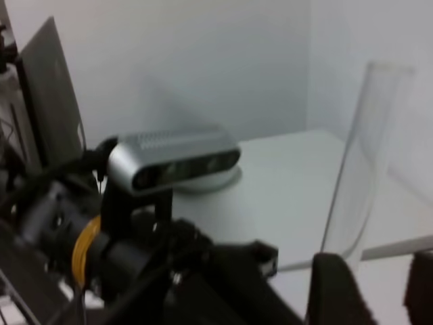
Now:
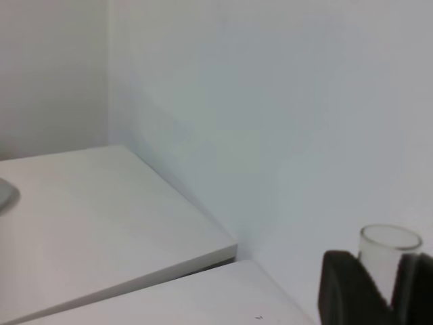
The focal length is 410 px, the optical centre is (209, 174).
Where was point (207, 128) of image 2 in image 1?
[431, 114]
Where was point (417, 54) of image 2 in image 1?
out of view
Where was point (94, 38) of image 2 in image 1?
[308, 37]
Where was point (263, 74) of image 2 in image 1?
out of view
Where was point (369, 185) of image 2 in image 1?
out of view
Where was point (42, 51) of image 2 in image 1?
[264, 54]
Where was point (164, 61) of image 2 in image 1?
[382, 51]
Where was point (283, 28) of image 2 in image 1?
out of view
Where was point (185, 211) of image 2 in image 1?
[402, 199]
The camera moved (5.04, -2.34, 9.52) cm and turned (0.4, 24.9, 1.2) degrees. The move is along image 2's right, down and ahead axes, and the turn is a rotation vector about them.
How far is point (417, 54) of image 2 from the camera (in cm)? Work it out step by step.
Match in image 1: out of view, so can't triangulate
Depth by eye ≈ 42.1 cm
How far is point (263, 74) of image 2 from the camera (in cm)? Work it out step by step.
Match in image 1: out of view, so can't triangulate
Depth by eye ≈ 61.9 cm
